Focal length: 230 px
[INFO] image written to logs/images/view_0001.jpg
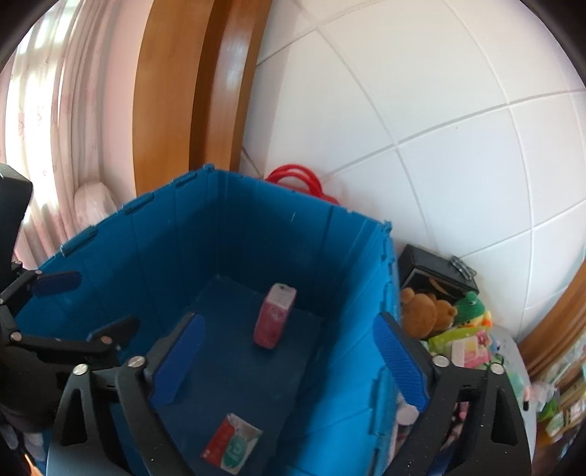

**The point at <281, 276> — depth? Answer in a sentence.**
It's roughly 0.53 m from the lens.

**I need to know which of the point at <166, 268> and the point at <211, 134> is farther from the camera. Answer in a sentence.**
The point at <211, 134> is the more distant one.

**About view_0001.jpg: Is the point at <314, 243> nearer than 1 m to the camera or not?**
yes

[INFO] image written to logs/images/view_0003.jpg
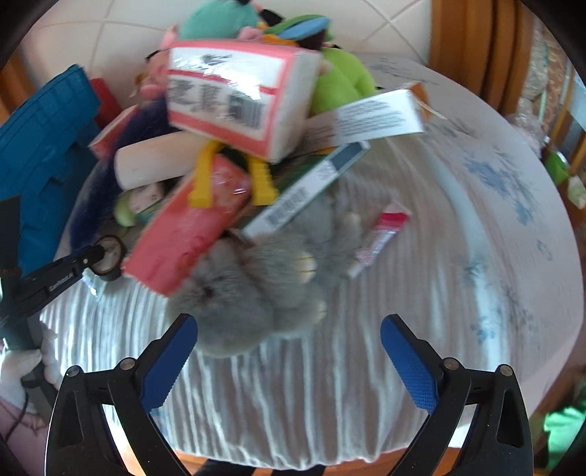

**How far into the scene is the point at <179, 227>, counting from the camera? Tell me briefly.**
Approximately 0.13 m.

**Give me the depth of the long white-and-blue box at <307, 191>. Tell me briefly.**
About 0.15 m from the camera.

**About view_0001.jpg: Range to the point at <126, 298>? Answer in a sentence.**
I'd estimate 0.29 m.

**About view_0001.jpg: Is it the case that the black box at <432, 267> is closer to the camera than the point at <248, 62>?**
no

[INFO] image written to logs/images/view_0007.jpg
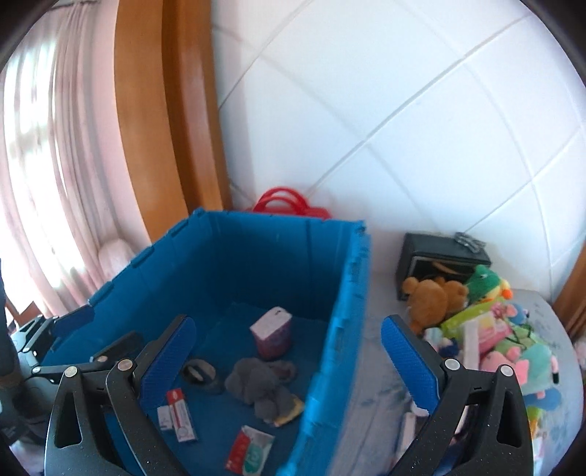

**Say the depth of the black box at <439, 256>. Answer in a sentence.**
I'd say 0.51 m.

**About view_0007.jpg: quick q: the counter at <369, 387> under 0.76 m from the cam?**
yes

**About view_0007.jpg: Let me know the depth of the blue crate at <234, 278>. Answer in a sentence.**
The blue crate at <234, 278> sits about 0.61 m away.

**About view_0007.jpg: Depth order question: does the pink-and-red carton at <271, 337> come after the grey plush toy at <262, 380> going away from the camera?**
yes

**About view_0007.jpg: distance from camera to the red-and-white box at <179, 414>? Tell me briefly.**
Somewhere near 0.34 m.

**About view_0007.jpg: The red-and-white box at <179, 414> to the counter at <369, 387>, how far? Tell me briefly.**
Looks like 0.42 m.

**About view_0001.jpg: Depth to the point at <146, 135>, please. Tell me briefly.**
Maybe 0.55 m.

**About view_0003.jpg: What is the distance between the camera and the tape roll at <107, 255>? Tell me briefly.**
0.20 m, roughly.

